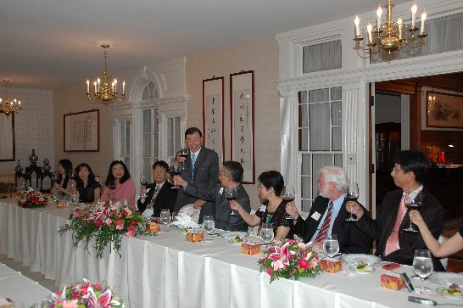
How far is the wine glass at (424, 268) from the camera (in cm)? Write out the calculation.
Edges: (422, 249), (422, 292)
Physical span ≈ 20.8 cm
Span in the image = 292 − 249 = 43 px
Focal length ≈ 480 px
Depth = focal length × physical span ÷ span in the image = 480 × 20.8 ÷ 43 = 232.2 cm
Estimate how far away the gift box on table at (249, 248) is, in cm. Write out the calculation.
Edges: (240, 248), (261, 249)
Physical span ≈ 13.4 cm
Span in the image = √((261 − 240)² + (249 − 248)²) = 21 px
Depth = focal length × physical span ÷ span in the image = 480 × 13.4 ÷ 21 = 306.3 cm
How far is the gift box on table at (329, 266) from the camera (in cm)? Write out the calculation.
Edges: (320, 265), (342, 266)
Physical span ≈ 12.3 cm
Span in the image = √((342 − 320)² + (266 − 265)²) = 22 px
Depth = focal length × physical span ÷ span in the image = 480 × 12.3 ÷ 22 = 268.4 cm
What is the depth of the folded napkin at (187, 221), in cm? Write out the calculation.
Edges: (175, 218), (199, 227)
Physical span ≈ 22.2 cm
Span in the image = √((199 − 175)² + (227 − 218)²) = 26 px
Depth = focal length × physical span ÷ span in the image = 480 × 22.2 ÷ 26 = 409.8 cm
